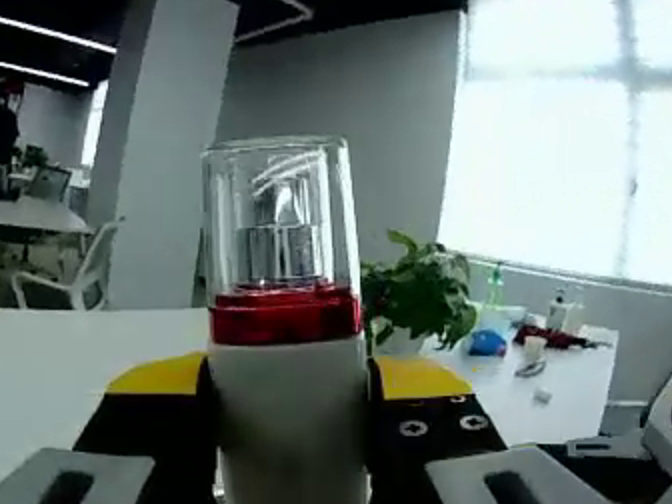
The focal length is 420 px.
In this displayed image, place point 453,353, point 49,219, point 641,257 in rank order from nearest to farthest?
point 453,353 < point 641,257 < point 49,219

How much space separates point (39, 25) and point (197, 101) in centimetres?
272.9

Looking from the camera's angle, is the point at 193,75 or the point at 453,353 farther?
the point at 193,75

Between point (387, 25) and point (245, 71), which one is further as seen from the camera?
point (245, 71)

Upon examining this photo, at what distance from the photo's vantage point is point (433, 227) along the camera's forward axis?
275.8 centimetres

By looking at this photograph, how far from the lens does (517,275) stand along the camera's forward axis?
7.797ft

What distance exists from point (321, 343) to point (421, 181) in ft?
9.277

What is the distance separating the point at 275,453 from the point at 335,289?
4.2cm

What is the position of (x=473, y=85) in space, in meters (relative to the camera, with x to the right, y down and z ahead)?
(0.950, -1.075, 2.581)

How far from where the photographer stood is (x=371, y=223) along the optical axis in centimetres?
306.3

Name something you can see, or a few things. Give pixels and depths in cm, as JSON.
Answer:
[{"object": "broad white pillar", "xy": [165, 135], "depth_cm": 288.3}, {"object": "tall white bottle", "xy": [285, 445], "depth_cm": 9.1}]

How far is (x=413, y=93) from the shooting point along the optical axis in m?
2.840

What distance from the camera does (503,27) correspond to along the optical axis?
7.852 feet

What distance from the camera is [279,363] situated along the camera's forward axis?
89 millimetres

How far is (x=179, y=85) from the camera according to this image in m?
2.863

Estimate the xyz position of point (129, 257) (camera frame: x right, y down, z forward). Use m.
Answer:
(-1.527, 0.087, 2.893)

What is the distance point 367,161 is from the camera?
3.090 metres

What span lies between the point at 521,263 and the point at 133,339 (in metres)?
2.181
